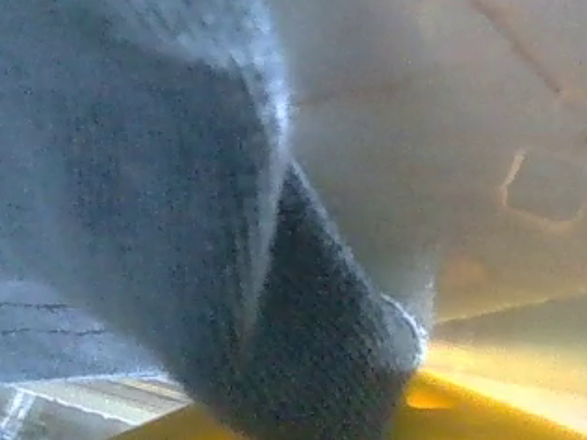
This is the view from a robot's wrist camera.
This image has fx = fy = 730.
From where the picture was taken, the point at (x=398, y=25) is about 4 centimetres away.
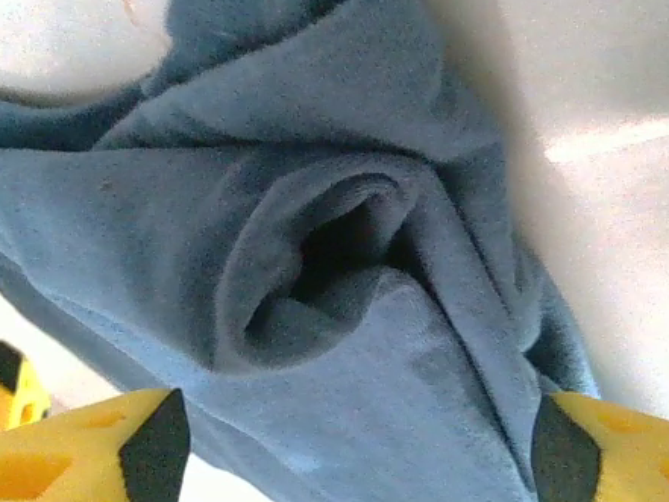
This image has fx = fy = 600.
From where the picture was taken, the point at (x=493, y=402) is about 12 centimetres away.
